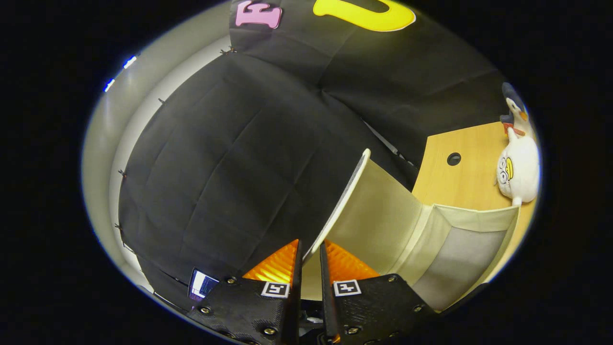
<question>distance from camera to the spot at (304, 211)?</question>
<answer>approx. 81.4 cm</answer>
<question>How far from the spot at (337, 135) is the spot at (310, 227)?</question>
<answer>approx. 59.4 cm</answer>
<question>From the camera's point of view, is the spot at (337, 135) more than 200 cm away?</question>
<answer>no</answer>
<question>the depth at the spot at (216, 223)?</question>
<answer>approx. 69.6 cm</answer>
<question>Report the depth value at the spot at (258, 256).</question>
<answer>approx. 73.4 cm</answer>
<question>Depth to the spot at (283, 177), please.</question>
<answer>approx. 80.9 cm</answer>
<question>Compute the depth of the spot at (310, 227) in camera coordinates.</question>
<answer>approx. 81.3 cm</answer>
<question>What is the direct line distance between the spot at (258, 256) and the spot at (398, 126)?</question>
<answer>approx. 110.5 cm</answer>
